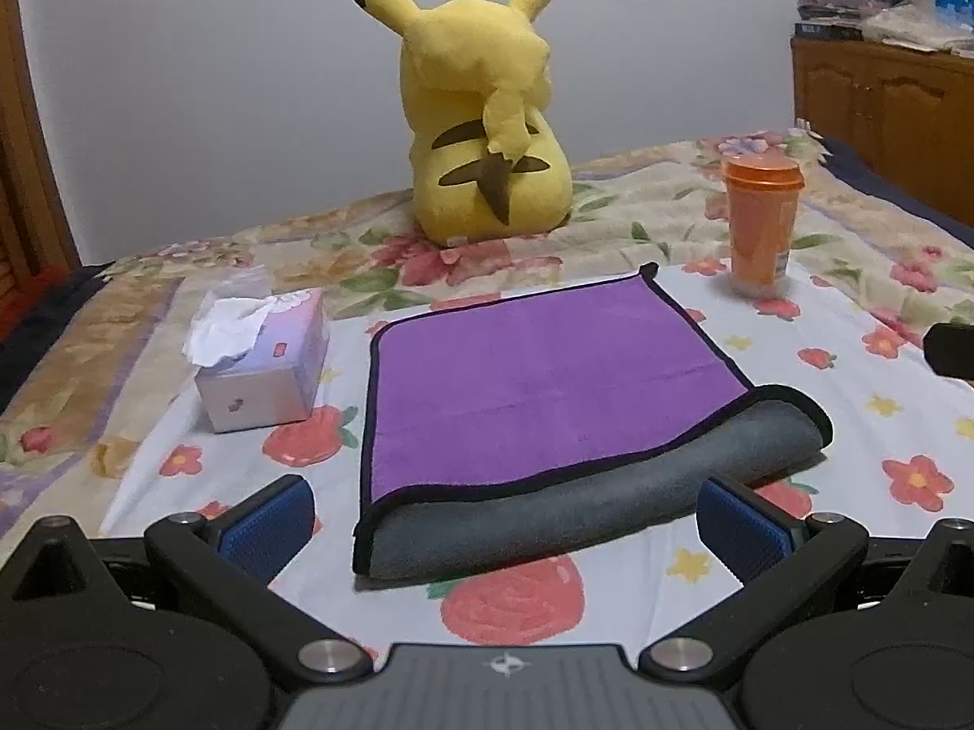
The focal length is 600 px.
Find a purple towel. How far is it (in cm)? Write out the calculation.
Position in the image: (515, 390)
Opposite edges: (366, 425), (717, 349)
Size in the image = sqrt((717 - 366)^2 + (425 - 349)^2) = 359 px
True size: about 29.5 cm
Depth = focal length * true size / size in the image = 600 * 29.5 / 359 = 49.3 cm
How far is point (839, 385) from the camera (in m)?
0.425
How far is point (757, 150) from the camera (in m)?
1.098
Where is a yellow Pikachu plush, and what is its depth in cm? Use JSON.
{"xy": [488, 162], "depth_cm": 76.2}
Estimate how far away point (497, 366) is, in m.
0.504
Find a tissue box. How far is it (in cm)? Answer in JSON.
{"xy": [266, 387], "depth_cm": 44.9}
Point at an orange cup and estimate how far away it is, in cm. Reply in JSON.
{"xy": [764, 184], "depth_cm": 50.9}
